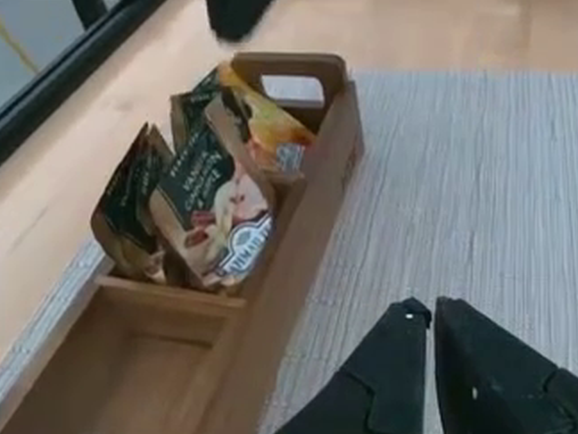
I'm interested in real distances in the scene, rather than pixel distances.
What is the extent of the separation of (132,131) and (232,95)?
178 mm

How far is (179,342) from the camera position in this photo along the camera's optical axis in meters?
0.275

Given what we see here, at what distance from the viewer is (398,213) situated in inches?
12.34

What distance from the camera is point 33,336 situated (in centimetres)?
30.6

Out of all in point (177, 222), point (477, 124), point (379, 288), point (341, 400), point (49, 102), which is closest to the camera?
point (341, 400)

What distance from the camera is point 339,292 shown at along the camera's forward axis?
0.934 ft

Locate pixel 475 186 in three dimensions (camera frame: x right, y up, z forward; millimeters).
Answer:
(106, 17, 316)

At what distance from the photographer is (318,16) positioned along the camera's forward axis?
1.623 ft

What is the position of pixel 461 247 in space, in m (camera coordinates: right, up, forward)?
(0.089, -0.016, 0.288)

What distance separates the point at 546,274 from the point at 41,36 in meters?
2.687

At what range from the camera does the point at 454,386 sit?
0.280ft

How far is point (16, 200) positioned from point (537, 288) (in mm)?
318

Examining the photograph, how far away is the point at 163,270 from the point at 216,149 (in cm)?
5.5

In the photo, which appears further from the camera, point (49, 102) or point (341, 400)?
point (49, 102)

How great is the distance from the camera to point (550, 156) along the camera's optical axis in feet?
1.055

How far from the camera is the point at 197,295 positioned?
24.3 centimetres

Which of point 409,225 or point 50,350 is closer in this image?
point 50,350

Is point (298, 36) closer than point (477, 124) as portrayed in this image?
No

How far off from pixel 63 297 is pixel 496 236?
0.751ft

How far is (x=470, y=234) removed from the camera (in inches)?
11.51

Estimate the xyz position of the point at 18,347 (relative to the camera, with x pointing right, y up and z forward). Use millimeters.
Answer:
(-131, -64, 303)

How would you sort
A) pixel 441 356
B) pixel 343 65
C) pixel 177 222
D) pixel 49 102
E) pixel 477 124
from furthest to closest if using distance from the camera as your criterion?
pixel 49 102 → pixel 477 124 → pixel 343 65 → pixel 177 222 → pixel 441 356

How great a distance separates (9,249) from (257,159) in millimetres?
174
